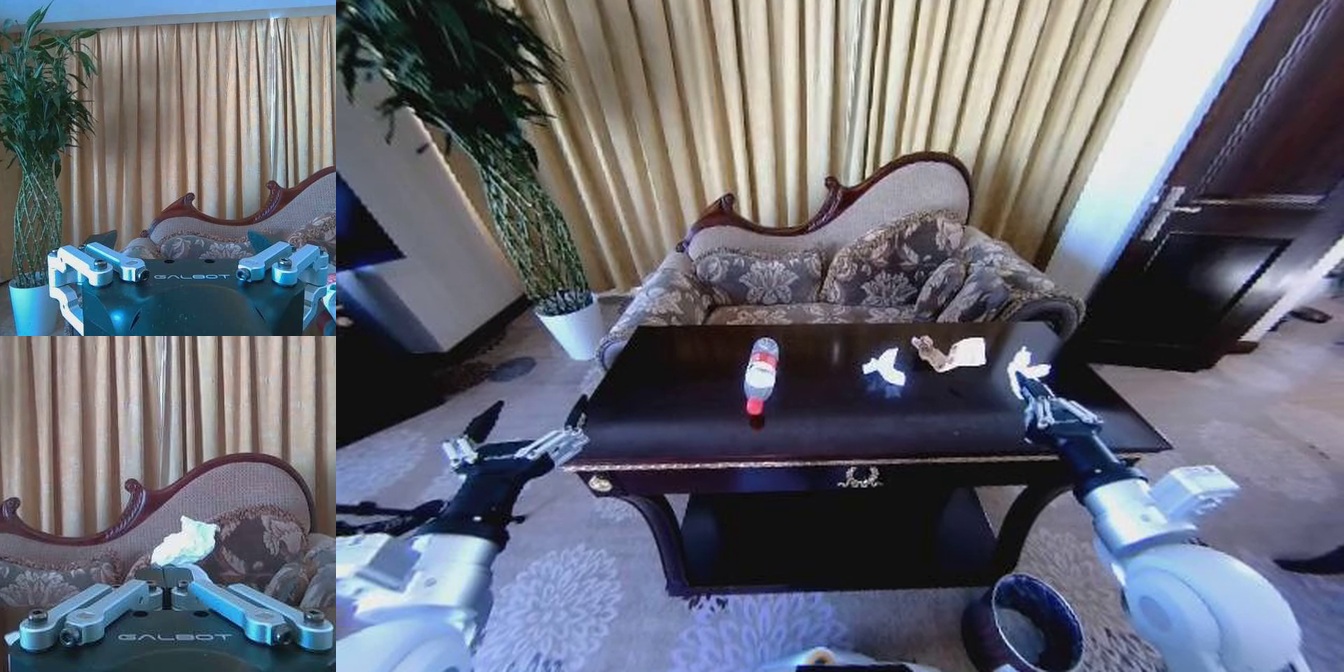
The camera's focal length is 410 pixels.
- Depth reading at point (77, 391)? Measure in m. Number only.
= 2.33
- Guess how far point (282, 421) is from the lens. Measure in m. Number only.
= 2.41
- Can you measure point (77, 391) to point (118, 357)? Measure in m. Number only.
= 0.31
- Range to point (69, 576)? Measure in m. Number only.
= 1.64
- What is the direct line distance between point (26, 500) and point (54, 387)? Measure in m. Number only.
= 0.68
- Tell me if point (26, 500) is beyond 4 meters from the camera. Answer yes or no.
= No.
- Find the real distance, not the image one, between point (125, 398) and point (282, 421). Measure in m. Number only.
= 0.92
